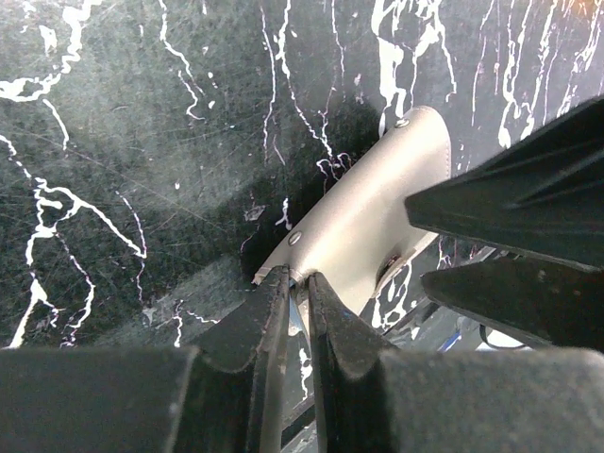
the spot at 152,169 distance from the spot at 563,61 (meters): 0.36
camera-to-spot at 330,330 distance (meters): 0.09
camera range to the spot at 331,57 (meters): 0.16
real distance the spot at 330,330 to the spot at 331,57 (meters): 0.12
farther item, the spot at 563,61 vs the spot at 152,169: spot at 563,61
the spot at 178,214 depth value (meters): 0.14
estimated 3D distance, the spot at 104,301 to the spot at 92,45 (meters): 0.08
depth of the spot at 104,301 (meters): 0.13
